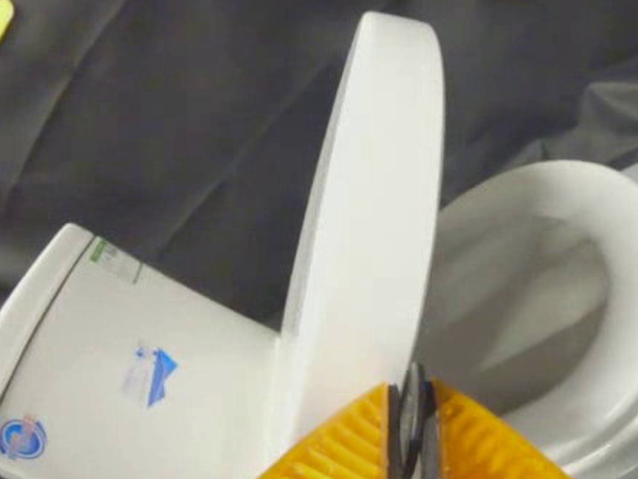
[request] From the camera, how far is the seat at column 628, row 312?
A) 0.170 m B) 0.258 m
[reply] B
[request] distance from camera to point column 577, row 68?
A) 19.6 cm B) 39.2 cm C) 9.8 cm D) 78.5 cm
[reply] D
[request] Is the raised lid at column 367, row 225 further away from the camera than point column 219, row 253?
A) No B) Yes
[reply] A
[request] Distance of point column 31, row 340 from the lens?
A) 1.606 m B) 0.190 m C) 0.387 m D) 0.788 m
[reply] C
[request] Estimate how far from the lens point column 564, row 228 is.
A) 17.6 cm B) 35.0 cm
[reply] B
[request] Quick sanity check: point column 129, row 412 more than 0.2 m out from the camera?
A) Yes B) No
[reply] A
